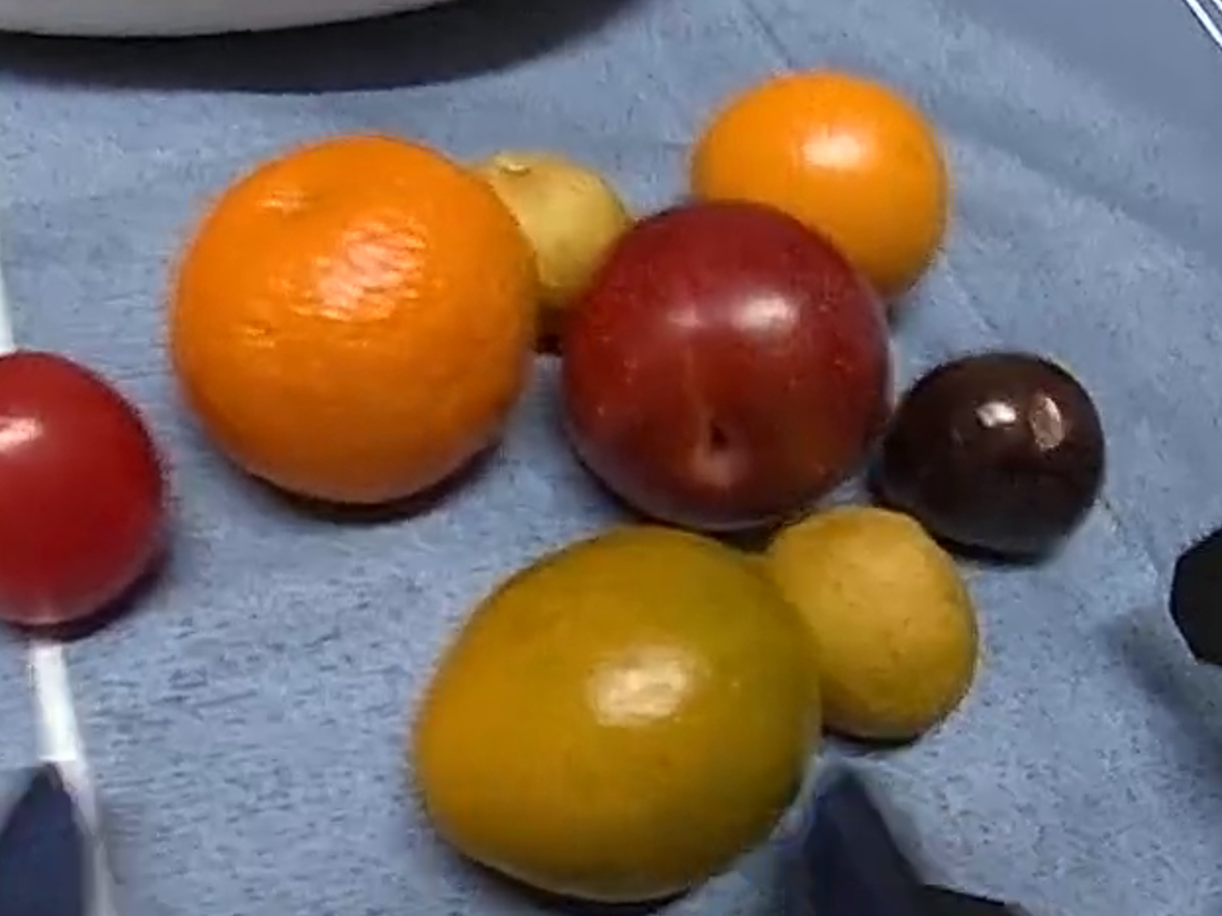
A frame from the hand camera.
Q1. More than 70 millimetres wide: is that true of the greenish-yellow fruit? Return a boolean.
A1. False

